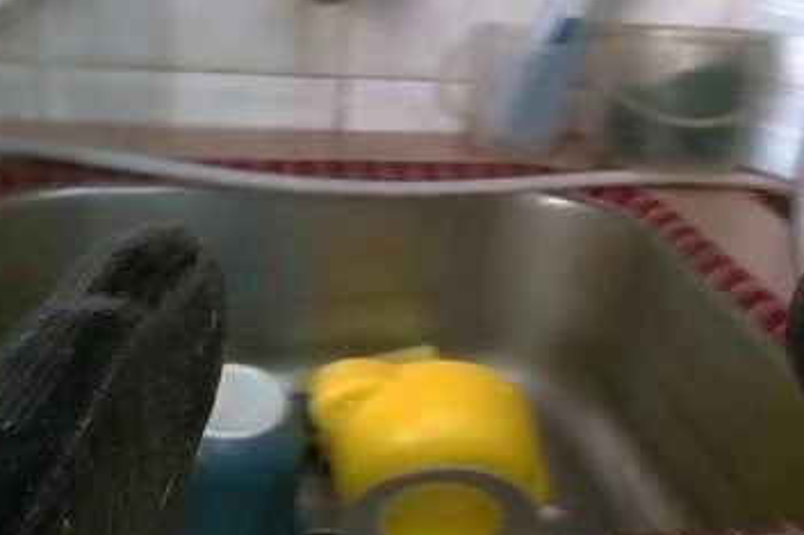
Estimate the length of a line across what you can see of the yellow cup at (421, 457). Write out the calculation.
True span ≈ 10.5 cm
Edges: (329, 457), (540, 457)
Span in pixels = 540 − 329 = 211 px
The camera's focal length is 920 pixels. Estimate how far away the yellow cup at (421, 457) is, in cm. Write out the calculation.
Depth = focal length × true span ÷ span in pixels = 920 × 10.5 ÷ 211 = 45.8 cm
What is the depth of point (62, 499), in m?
0.06
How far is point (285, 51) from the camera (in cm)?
59.7
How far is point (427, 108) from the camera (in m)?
0.63
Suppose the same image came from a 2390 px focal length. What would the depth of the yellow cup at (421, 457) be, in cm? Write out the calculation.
Depth = focal length × true span ÷ span in pixels = 2390 × 10.5 ÷ 211 = 118.9 cm
